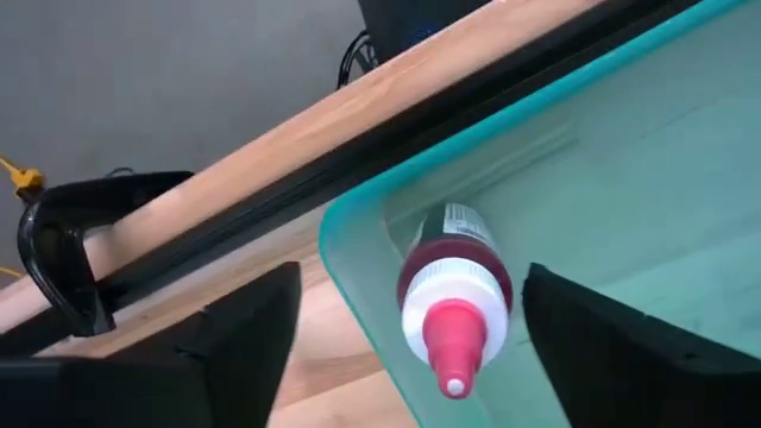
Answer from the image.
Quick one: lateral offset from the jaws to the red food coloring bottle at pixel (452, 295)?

Roughly 0.006 metres right for the red food coloring bottle at pixel (452, 295).

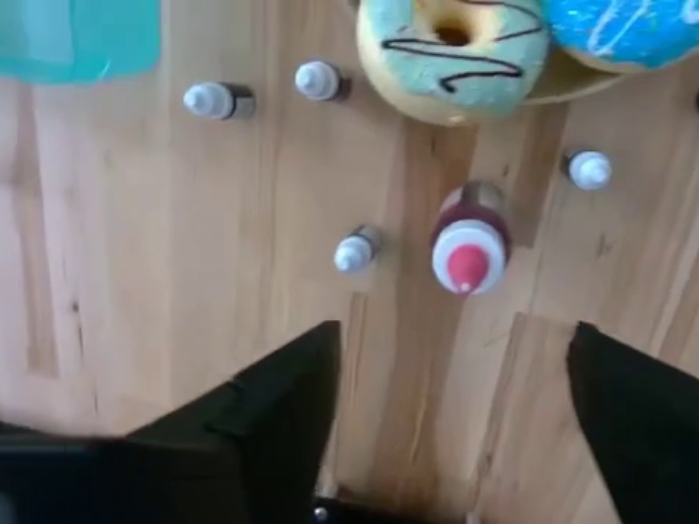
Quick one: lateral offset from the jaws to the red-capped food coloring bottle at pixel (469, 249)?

Roughly 0.007 metres right for the red-capped food coloring bottle at pixel (469, 249).

